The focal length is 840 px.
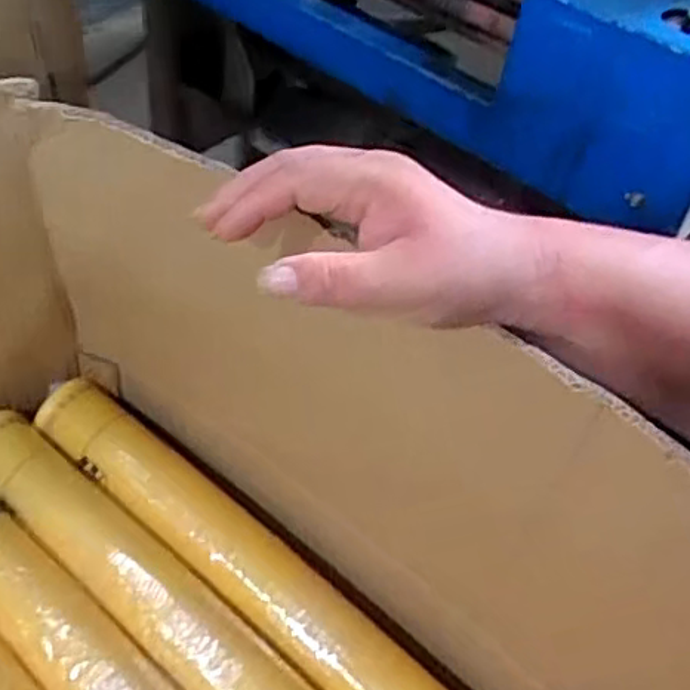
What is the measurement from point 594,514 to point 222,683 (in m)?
0.267

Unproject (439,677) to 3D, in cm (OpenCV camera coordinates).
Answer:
(6.0, 22.1, 60.3)

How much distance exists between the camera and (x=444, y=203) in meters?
0.368

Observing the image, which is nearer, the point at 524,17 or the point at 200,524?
the point at 524,17

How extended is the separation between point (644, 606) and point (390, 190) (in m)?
0.239

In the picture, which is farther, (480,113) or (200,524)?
(200,524)

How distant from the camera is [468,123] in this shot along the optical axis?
1.875 feet

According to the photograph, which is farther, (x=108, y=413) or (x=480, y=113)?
(x=108, y=413)

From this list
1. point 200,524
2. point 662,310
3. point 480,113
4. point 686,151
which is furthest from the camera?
point 200,524

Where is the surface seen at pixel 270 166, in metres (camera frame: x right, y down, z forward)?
(-0.034, -0.080, 0.372)

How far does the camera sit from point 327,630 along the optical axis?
592 millimetres

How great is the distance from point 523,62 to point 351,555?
1.148 ft

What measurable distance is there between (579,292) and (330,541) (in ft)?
1.017

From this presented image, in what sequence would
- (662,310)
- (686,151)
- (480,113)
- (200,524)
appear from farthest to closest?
(200,524)
(480,113)
(686,151)
(662,310)

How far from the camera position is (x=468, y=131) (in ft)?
1.891

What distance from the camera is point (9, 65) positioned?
546 millimetres

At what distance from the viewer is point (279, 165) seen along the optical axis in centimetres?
37.0

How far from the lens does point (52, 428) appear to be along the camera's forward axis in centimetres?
65.1

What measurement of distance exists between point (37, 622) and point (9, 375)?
18.0 cm

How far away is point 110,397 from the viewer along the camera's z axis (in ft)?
2.223

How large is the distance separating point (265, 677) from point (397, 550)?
0.116 m

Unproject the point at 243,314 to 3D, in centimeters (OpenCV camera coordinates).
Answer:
(-6.3, -2.0, 51.6)

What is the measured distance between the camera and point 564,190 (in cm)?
55.3
